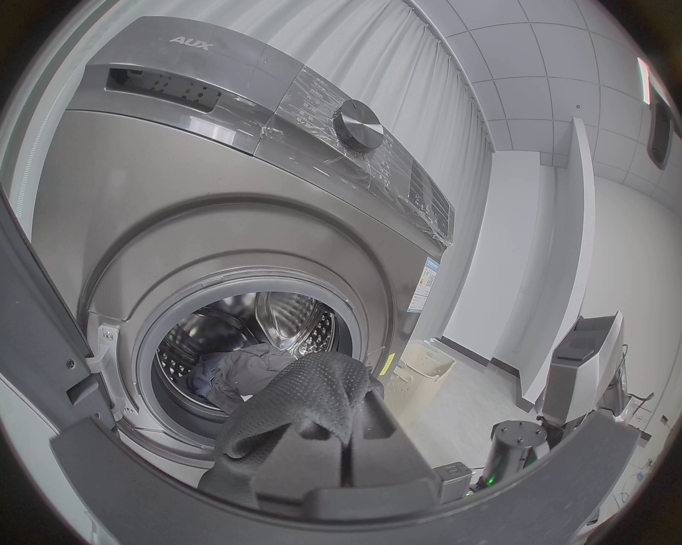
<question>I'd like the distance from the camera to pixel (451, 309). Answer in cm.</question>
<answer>Roughly 205.5 cm.</answer>
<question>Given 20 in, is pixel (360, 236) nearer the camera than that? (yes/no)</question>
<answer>Yes.</answer>
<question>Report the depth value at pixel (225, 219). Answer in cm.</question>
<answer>About 14.0 cm.</answer>
